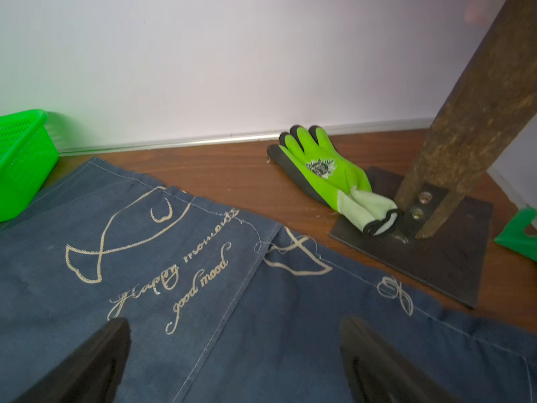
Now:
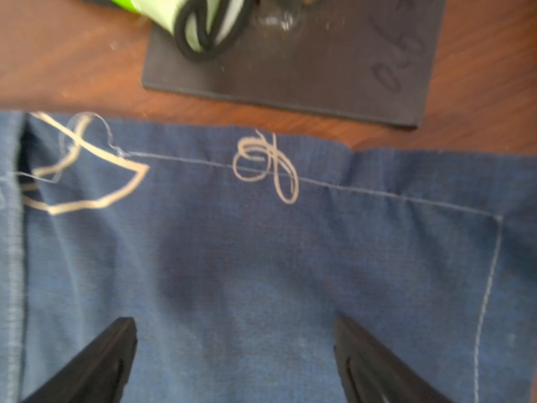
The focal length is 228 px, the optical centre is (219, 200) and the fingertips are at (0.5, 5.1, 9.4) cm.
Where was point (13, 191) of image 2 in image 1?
[265, 249]
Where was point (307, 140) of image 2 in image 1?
[419, 291]
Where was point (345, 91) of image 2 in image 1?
[434, 277]
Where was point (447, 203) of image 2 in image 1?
[497, 345]
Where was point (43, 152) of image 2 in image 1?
[277, 241]
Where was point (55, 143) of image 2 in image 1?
[288, 240]
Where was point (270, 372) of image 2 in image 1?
out of view
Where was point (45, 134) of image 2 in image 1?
[283, 235]
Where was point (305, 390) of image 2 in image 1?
out of view
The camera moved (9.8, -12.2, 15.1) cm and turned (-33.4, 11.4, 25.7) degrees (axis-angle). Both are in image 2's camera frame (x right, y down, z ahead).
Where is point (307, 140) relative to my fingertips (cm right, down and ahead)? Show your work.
Same point in image 1: (419, 291)
Lens distortion: small, but non-square pixels can throw off triangulation
Depth by eye: about 11.4 cm
Right of the camera: about 4.4 cm
Down from the camera: about -2.8 cm
From the fingertips = (right, down, depth) - fingertips = (4.4, -2.8, 11.4) - (0.5, 5.1, 9.4) = (3.9, -7.9, 2.0) cm
If I closed now, would that point be between the fingertips? no
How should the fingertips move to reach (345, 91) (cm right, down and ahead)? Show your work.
Same point in image 1: (434, 277)
Lens distortion: small, but non-square pixels can throw off triangulation
Depth by eye: about 11.3 cm
Right of the camera: about 6.2 cm
Down from the camera: about -5.0 cm
From the fingertips = (right, down, depth) - fingertips = (6.2, -5.0, 11.3) - (0.5, 5.1, 9.4) = (5.7, -10.1, 1.9) cm
If I closed now, would that point be between the fingertips? no
